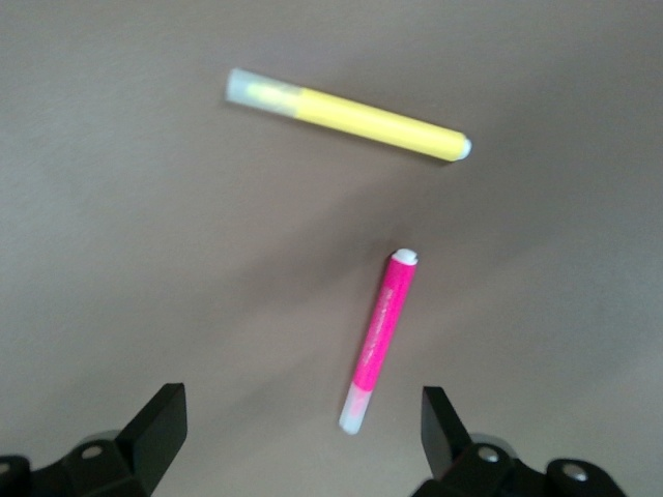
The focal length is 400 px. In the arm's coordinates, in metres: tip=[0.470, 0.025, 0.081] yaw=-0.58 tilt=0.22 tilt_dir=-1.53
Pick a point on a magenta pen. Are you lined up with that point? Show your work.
Magenta pen: pixel (377, 340)
Where the gripper would land: (295, 303)
Offset right in the picture ≈ 0.051 m
Offset up in the picture ≈ -0.026 m
Picture right, in the arm's axes = (cos(yaw), sin(yaw)) = (cos(-0.58), sin(-0.58)) = (0.836, -0.548)
Picture up, in the arm's axes = (-sin(yaw), cos(yaw)) = (0.548, 0.836)
Move = offset right × picture right + offset up × picture up = 0.051 × (0.836, -0.548) + (-0.026) × (0.548, 0.836) = (0.028, -0.050) m
Target = tip + move = (0.470, 0.025) + (0.028, -0.050) = (0.498, -0.025) m
Length of the move = √(0.028² + (-0.050)²) = 0.057 m
Lined up (within 0.02 m)? 0.057 ≥ 0.02, so no
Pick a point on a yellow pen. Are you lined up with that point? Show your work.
Yellow pen: pixel (347, 116)
Where the gripper would land: (295, 303)
Offset right in the picture ≈ 0.030 m
Offset up in the picture ≈ 0.111 m
Picture right, in the arm's axes = (cos(yaw), sin(yaw)) = (cos(-0.58), sin(-0.58)) = (0.836, -0.548)
Picture up, in the arm's axes = (-sin(yaw), cos(yaw)) = (0.548, 0.836)
Move = offset right × picture right + offset up × picture up = 0.030 × (0.836, -0.548) + 0.111 × (0.548, 0.836) = (0.086, 0.076) m
Target = tip + move = (0.470, 0.025) + (0.086, 0.076) = (0.556, 0.101) m
Length of the move = √(0.086² + 0.076²) = 0.115 m
Lined up (within 0.02 m)? 0.115 ≥ 0.02, so no
